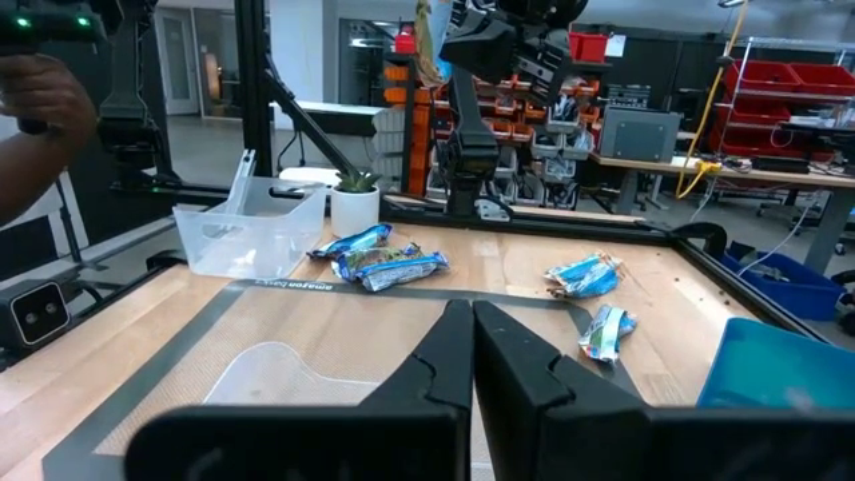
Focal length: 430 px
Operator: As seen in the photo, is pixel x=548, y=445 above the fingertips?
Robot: No.
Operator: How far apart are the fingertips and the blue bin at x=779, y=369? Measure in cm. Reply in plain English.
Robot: The gap between the jaw tips and the blue bin at x=779, y=369 is about 38.7 centimeters.
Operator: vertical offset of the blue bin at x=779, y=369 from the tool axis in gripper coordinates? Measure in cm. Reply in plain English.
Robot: The TCP, moving up or down in the tool frame to center on the blue bin at x=779, y=369, needs to go 17.1 centimeters down.
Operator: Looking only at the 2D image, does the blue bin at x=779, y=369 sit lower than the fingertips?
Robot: Yes.
